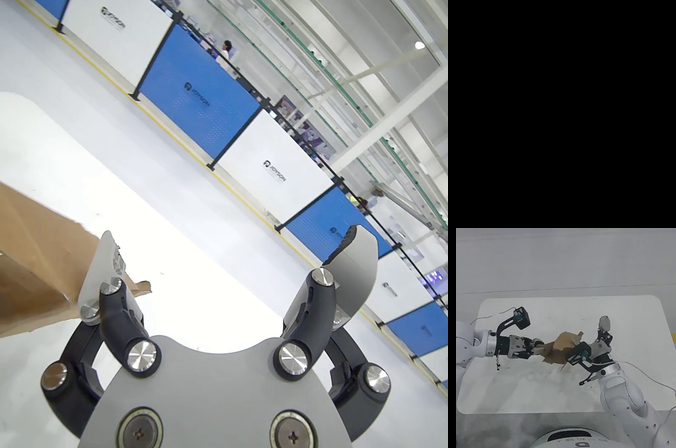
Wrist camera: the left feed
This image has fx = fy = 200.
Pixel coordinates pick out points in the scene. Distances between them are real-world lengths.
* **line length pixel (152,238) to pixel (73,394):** 418mm
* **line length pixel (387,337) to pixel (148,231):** 4593mm
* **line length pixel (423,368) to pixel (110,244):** 5964mm
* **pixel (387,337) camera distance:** 3367mm
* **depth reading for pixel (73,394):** 64mm
